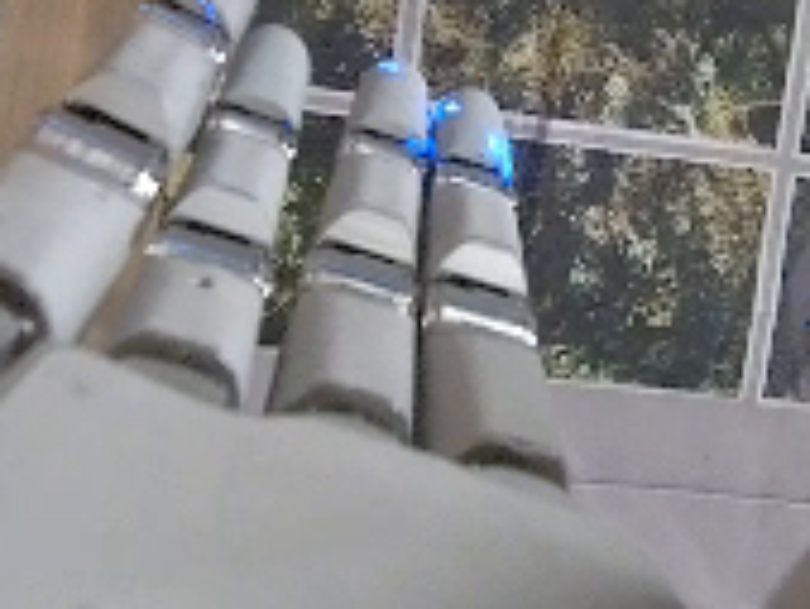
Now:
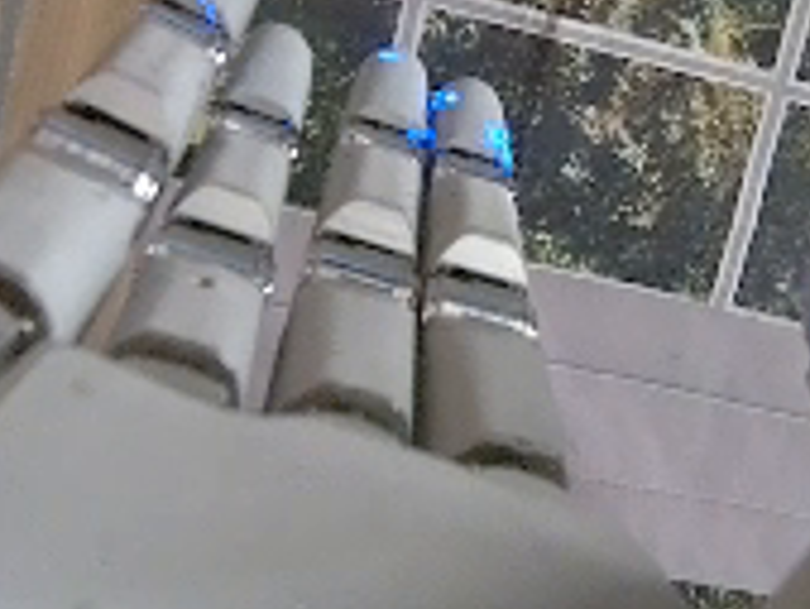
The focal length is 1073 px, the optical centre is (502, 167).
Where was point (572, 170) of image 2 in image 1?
[580, 275]
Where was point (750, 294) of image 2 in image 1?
[780, 383]
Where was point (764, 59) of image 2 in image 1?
[766, 136]
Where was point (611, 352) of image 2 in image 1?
[638, 460]
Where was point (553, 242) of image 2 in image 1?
[569, 352]
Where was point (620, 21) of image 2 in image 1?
[612, 115]
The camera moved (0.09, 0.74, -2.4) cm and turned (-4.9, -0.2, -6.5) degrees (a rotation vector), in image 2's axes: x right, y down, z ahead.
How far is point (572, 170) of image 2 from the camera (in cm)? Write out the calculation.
Match in image 1: (580, 275)
Lens distortion: small, but non-square pixels can throw off triangulation
Estimated depth ≈ 55.7 cm
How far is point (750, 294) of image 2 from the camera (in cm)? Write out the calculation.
Match in image 1: (780, 383)
Lens distortion: small, but non-square pixels can throw off triangulation
Estimated depth ≈ 58.2 cm
